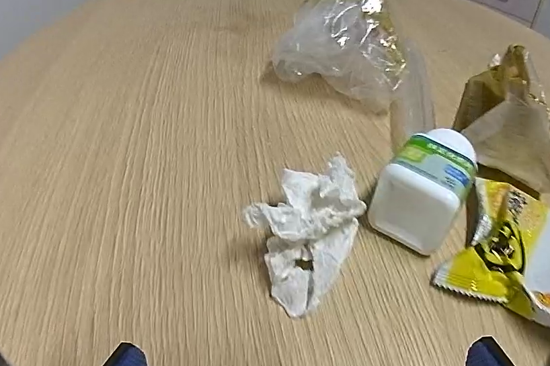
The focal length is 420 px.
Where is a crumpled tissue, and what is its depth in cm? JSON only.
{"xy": [306, 233], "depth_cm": 17.1}
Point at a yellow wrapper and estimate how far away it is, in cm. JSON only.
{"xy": [518, 260], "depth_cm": 18.9}
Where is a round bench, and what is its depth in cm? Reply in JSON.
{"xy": [95, 172], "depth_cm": 21.7}
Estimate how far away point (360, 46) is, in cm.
25.8
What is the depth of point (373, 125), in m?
0.279
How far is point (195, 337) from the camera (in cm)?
15.9
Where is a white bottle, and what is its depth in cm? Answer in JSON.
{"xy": [421, 193], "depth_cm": 17.9}
